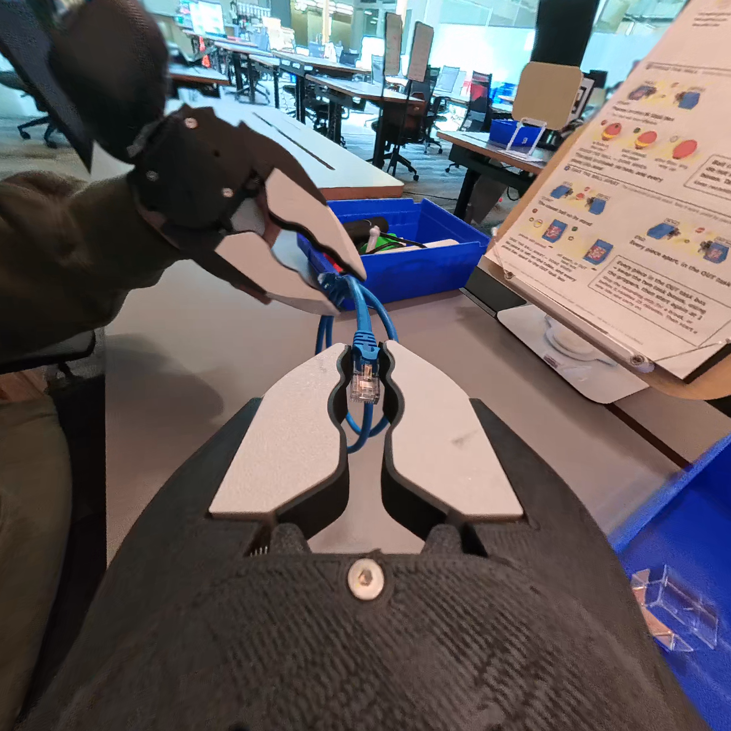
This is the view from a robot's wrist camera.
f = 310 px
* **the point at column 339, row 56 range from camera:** 402 cm
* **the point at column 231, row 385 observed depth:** 37 cm
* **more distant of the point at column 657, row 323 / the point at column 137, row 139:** the point at column 657, row 323
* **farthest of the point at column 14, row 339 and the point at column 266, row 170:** the point at column 14, row 339
